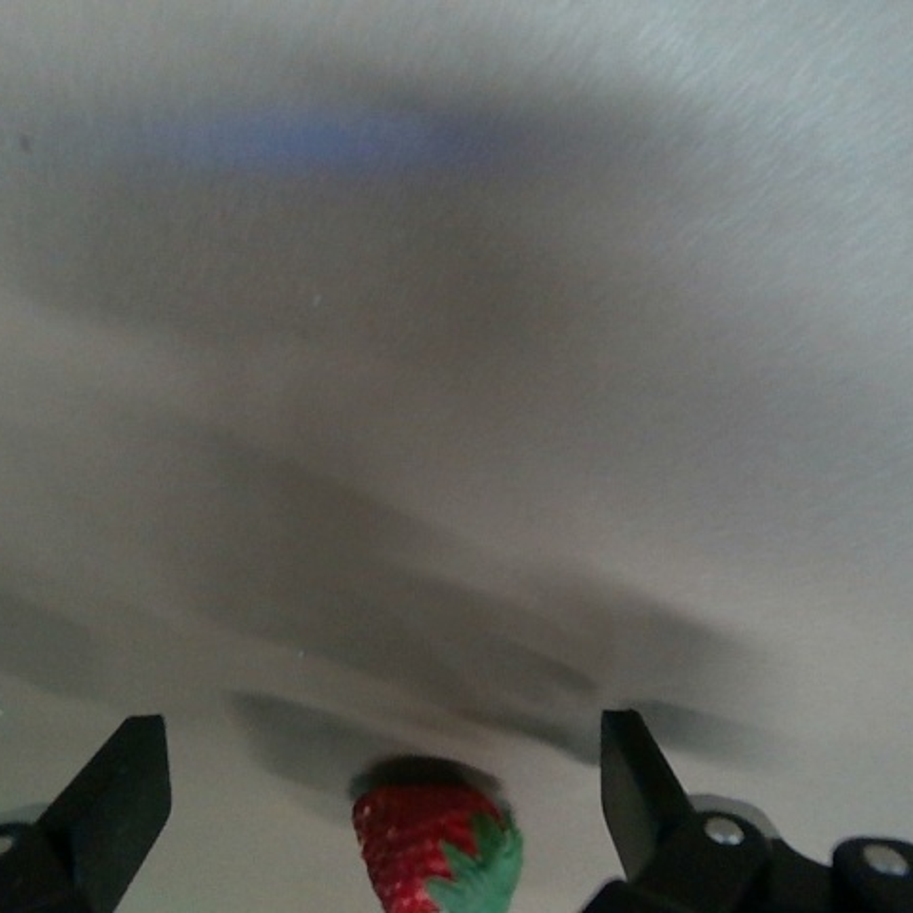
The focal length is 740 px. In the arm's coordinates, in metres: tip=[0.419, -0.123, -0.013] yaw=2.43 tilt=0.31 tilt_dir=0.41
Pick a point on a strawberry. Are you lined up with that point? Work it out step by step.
Strawberry: pixel (440, 847)
Spot straight below the gripper: (386, 727)
Offset right in the picture ≈ 0.015 m
Offset up in the picture ≈ -0.012 m
Picture right, in the arm's axes = (cos(yaw), sin(yaw)) = (cos(2.43), sin(2.43)) = (-0.757, 0.653)
Picture up, in the arm's axes = (-sin(yaw), cos(yaw)) = (-0.653, -0.757)
Move = offset right · picture right + offset up · picture up = 0.015 · (-0.757, 0.653) + (-0.012) · (-0.653, -0.757) = (-0.004, 0.019) m
Goal = tip + move = (0.419, -0.123) + (-0.004, 0.019) = (0.415, -0.104) m
Distance to move = √((-0.004)² + 0.019²) = 0.019 m
Lined up (within 0.02 m)? 0.019 < 0.02, so yes
